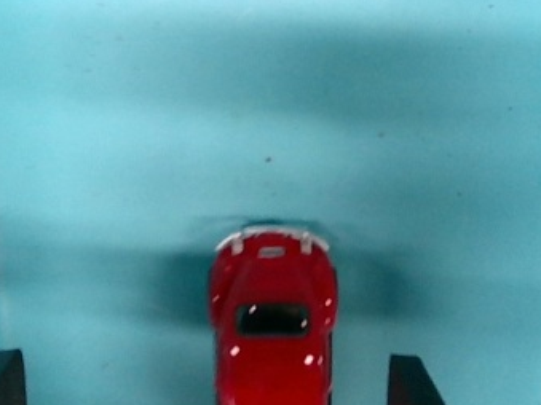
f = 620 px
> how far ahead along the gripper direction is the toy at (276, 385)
3.5 centimetres
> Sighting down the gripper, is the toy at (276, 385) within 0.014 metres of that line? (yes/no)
no
